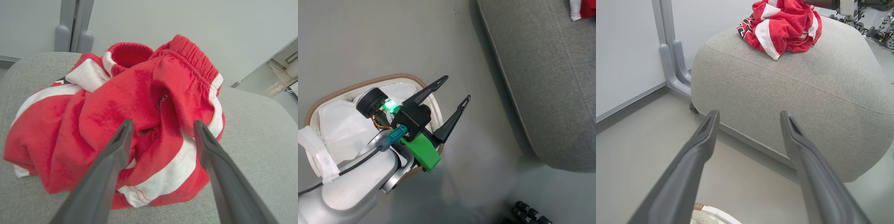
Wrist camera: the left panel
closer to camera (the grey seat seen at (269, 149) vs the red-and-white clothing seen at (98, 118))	the red-and-white clothing
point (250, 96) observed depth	55.5 cm
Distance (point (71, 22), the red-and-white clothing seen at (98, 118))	48.7 cm
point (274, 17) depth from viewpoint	60.8 cm
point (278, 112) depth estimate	61.5 cm
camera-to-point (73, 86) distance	15.5 cm
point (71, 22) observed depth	46.5 cm
